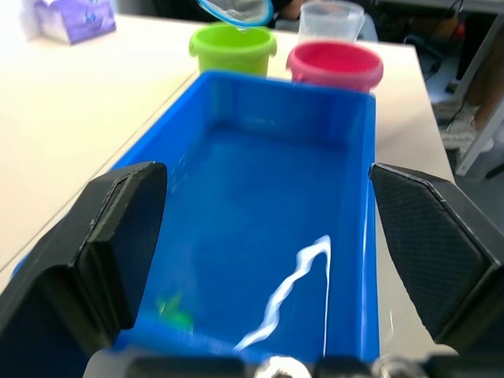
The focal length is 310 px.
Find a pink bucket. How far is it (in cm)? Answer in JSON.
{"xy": [340, 64], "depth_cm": 41.9}
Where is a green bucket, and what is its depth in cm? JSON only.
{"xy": [254, 50], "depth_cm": 37.4}
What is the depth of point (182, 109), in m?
0.309
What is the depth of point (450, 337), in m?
0.065
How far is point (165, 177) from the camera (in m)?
0.097
